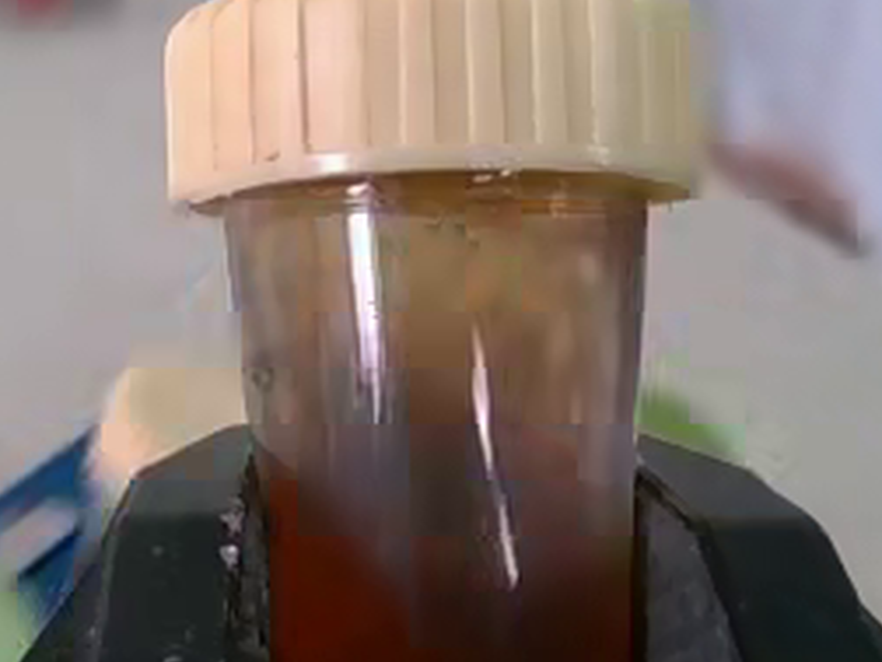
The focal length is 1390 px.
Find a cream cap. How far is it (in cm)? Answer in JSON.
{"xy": [393, 68], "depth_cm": 7.6}
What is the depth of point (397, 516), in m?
0.080
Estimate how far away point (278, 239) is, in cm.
8.3
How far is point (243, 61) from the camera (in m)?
0.080
